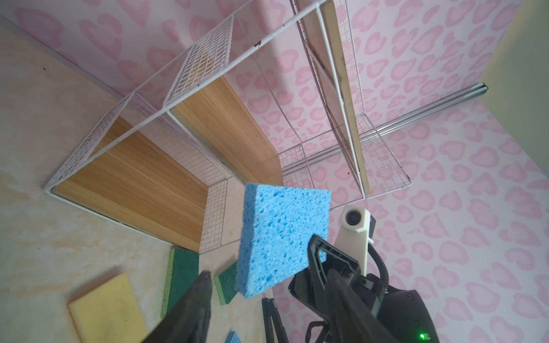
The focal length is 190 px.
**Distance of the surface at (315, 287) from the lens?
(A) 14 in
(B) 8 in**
B

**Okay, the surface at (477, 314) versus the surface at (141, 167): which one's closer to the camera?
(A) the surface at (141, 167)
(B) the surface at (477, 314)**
A

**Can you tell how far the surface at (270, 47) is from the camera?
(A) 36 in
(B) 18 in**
B

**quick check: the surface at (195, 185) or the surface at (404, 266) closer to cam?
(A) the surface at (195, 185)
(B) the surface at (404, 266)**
A

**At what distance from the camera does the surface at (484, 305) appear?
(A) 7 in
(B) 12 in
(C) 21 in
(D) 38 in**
C

